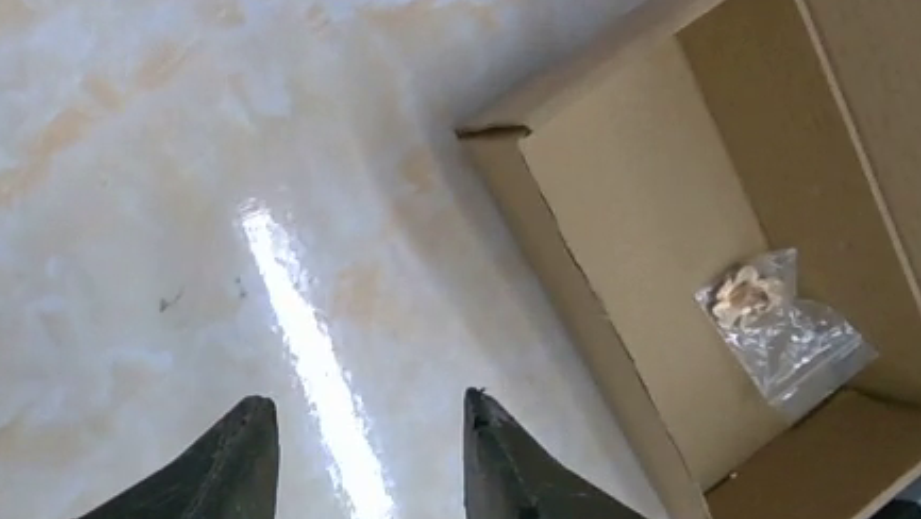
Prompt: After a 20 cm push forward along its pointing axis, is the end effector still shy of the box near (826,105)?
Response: No

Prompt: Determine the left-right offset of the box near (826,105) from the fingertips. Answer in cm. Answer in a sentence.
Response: The lateral move that lines the hand up with the box near (826,105) is 13.9 cm right.

